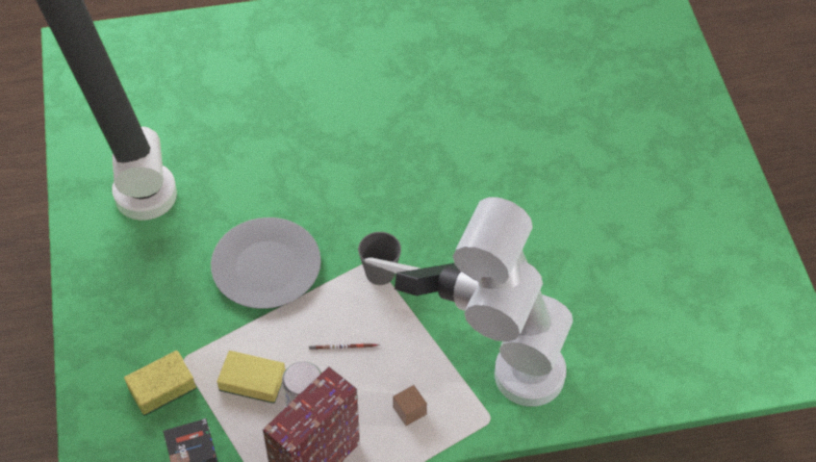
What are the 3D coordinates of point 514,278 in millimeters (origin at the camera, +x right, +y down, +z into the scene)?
(162, 73, 2012)

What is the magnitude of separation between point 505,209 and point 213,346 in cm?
62.9

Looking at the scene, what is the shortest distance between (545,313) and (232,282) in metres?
0.60

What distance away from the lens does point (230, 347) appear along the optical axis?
231.5 centimetres

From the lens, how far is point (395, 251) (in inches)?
93.66

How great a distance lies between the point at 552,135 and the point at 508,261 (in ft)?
2.25

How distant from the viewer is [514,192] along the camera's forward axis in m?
2.52

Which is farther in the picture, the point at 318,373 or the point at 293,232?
the point at 293,232

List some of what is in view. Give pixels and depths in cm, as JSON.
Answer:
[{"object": "box", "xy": [317, 423], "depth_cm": 201.7}, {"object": "plate", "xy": [266, 262], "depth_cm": 241.8}]

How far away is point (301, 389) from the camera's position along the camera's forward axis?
2131mm

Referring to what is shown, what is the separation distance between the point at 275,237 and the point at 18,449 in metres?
0.92

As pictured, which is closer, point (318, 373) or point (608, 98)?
point (318, 373)

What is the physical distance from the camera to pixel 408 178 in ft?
8.32

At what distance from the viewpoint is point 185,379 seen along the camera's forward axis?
223.5 centimetres

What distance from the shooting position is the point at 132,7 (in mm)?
3725

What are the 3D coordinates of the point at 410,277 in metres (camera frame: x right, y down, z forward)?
(0.004, 0.073, 2.059)

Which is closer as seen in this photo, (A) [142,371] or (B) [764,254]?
(A) [142,371]

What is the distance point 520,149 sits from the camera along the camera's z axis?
2.58 meters
